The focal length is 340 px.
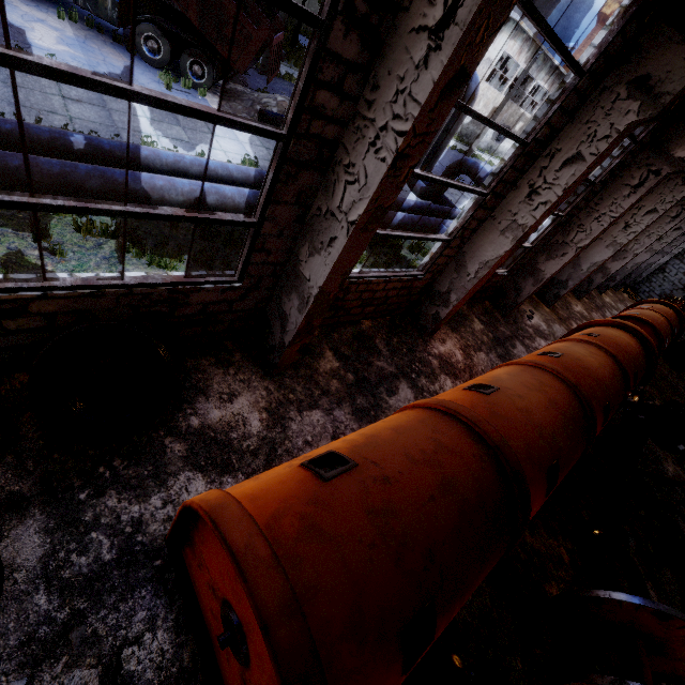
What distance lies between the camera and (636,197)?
8.87 metres

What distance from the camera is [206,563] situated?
3.06m

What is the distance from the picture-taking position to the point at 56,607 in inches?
128

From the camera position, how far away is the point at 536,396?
17.1ft

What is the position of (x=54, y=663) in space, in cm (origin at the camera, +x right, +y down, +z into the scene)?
(-255, 284, 303)

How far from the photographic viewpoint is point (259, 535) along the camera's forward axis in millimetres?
2359

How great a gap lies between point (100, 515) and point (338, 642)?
124 inches

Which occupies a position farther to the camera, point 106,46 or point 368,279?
point 106,46

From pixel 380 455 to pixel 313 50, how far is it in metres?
3.81

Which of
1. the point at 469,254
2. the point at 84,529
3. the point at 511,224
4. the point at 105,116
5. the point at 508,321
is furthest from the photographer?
the point at 508,321

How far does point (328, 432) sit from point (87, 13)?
18867 millimetres

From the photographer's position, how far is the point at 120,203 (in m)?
3.35

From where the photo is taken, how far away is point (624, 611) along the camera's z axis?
14.4 feet

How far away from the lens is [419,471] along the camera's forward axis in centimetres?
330

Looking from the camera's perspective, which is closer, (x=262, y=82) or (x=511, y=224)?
(x=511, y=224)

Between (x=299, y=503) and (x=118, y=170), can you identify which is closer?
(x=299, y=503)

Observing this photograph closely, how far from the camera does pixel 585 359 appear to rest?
7.15 m

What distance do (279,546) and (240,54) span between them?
15.8 m

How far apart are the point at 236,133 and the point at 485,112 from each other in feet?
117

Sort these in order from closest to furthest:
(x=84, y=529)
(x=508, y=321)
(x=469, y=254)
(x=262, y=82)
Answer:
(x=84, y=529)
(x=469, y=254)
(x=508, y=321)
(x=262, y=82)

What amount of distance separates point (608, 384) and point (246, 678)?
7623mm

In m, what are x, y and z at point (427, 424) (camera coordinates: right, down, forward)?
(1.00, 0.96, 4.02)

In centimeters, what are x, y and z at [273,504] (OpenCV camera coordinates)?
(-54, 127, 268)
